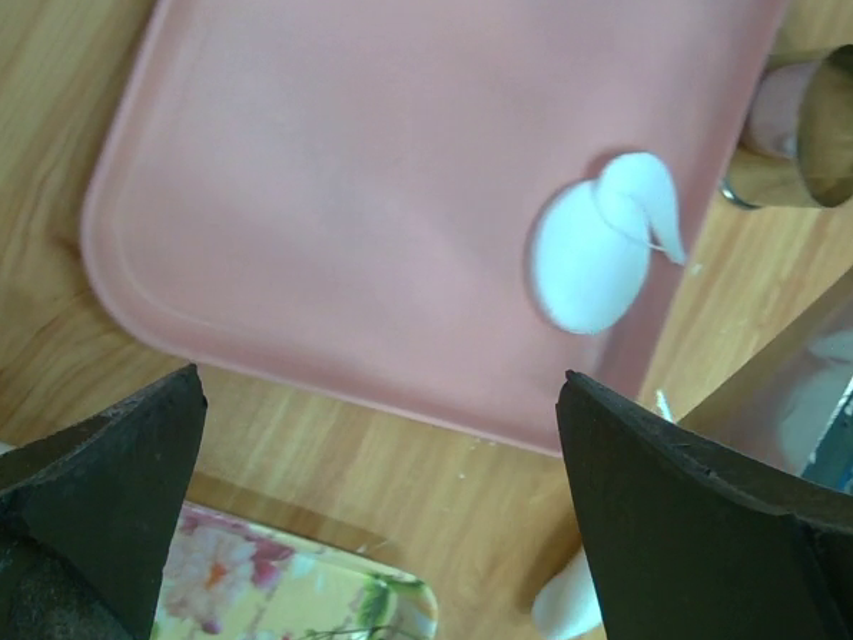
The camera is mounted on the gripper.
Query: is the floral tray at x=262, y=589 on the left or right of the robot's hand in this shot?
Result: Left.
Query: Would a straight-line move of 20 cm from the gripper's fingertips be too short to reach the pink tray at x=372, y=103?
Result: No.
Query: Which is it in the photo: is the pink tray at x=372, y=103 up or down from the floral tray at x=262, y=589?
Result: Up.
